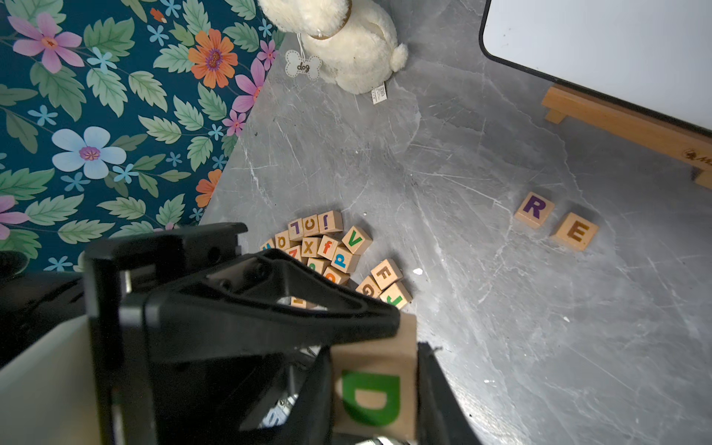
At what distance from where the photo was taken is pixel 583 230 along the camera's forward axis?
0.878ft

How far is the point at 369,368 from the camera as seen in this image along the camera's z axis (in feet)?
0.261

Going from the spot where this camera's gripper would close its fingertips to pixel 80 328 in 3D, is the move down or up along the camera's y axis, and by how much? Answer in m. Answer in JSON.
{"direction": "up", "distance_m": 0.018}

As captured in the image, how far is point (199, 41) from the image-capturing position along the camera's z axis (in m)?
0.480

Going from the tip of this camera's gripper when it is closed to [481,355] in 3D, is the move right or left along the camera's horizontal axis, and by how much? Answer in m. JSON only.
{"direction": "right", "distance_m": 0.142}

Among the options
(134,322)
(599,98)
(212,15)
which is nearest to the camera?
(134,322)

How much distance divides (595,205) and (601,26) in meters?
0.172

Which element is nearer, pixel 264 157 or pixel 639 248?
pixel 639 248

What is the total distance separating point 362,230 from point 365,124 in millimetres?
175

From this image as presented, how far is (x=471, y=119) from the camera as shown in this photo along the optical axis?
36.2 centimetres

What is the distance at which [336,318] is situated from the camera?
86 millimetres

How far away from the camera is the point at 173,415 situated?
85 millimetres

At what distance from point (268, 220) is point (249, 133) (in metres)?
0.198

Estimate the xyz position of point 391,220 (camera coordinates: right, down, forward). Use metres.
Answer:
(0.038, 0.005, 0.386)

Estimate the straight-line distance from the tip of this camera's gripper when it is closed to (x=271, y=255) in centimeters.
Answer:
6.9

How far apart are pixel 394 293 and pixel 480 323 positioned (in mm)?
113

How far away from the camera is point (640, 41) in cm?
21.6

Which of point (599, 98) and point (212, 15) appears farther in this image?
point (212, 15)

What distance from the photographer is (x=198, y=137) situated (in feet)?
1.797

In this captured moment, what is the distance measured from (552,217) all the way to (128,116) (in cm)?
69.5

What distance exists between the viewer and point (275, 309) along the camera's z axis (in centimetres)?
8.5

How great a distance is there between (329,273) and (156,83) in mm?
459

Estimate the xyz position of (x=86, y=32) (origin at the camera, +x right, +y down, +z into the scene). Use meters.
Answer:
(-0.422, -0.258, 0.374)

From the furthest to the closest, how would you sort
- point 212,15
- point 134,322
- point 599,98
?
point 212,15 > point 599,98 > point 134,322

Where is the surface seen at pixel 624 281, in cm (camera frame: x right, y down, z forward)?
(28.0, 6.6, 27.1)

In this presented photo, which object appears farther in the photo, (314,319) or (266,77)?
(266,77)

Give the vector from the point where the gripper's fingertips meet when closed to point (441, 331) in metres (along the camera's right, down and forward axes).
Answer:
(0.099, 0.092, 0.239)
